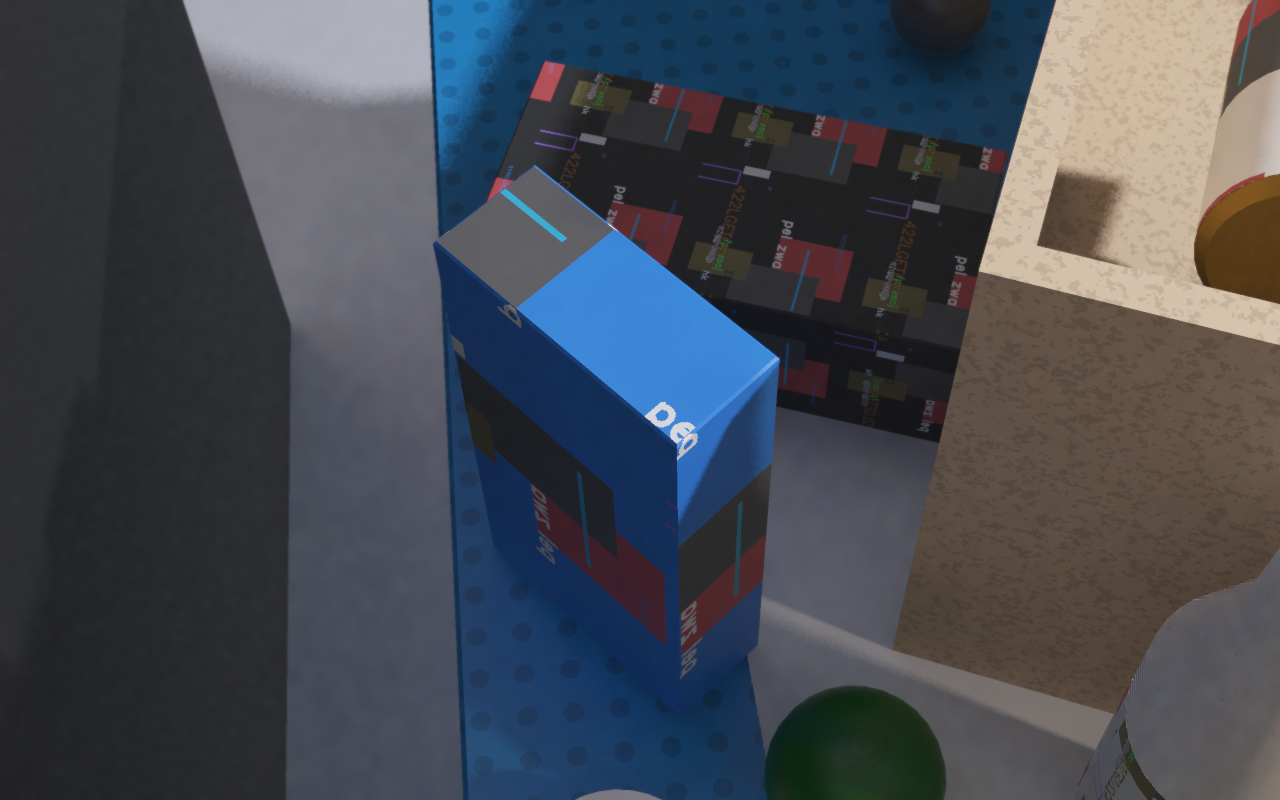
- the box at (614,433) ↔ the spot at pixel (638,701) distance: 0.16 m
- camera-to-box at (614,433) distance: 0.48 m
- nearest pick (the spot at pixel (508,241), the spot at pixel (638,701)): the spot at pixel (508,241)
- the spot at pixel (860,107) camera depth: 0.75 m
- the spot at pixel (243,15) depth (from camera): 1.70 m
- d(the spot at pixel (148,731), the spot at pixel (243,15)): 0.95 m
